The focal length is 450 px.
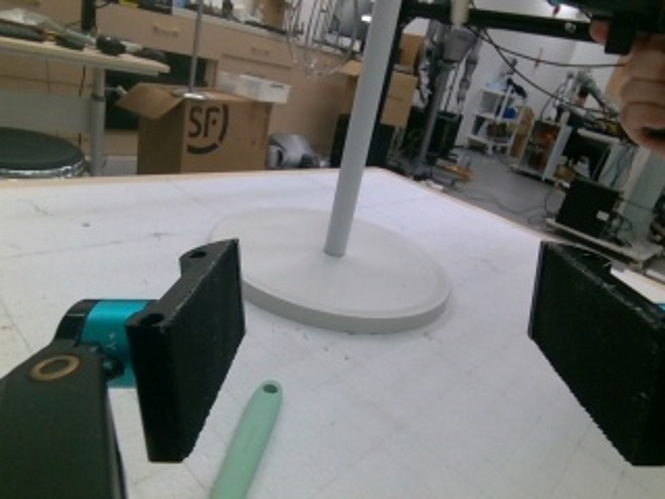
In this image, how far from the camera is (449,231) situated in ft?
1.83

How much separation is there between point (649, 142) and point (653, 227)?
3434 mm

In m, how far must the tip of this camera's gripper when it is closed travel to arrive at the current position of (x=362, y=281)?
0.24

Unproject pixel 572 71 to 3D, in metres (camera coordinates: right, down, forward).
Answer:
(2.440, -1.807, 4.487)

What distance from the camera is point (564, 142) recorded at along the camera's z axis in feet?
14.97

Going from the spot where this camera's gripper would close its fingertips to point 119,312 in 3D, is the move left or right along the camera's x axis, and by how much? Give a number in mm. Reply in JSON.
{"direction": "left", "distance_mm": 48}

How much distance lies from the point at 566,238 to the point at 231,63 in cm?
241.6

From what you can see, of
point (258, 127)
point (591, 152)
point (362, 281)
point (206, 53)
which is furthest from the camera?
point (591, 152)

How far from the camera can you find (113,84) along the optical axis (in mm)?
2111

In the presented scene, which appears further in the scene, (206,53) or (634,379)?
(206,53)

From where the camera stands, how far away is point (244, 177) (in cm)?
57.3

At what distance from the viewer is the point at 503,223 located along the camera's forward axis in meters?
0.66

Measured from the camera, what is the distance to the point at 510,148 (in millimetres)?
4768

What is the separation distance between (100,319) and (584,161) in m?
5.29

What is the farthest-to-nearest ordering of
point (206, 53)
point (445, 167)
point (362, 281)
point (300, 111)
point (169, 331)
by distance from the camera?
point (445, 167)
point (300, 111)
point (206, 53)
point (362, 281)
point (169, 331)

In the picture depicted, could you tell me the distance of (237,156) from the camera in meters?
2.06

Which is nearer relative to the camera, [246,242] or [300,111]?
[246,242]

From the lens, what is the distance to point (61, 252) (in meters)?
0.32

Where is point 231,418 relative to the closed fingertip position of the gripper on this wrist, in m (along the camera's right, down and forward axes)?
(-0.061, 0.074, 0.105)

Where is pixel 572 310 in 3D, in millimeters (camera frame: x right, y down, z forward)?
(48, 12, 89)

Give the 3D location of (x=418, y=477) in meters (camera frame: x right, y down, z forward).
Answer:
(0.040, 0.106, 0.209)

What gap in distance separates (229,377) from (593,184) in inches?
122.96

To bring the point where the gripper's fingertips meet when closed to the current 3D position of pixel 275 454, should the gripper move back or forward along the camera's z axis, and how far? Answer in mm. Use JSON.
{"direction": "forward", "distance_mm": 91}

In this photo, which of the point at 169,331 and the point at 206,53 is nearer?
the point at 169,331

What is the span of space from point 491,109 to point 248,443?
515.6 cm

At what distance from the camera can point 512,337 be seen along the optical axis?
34.8 centimetres
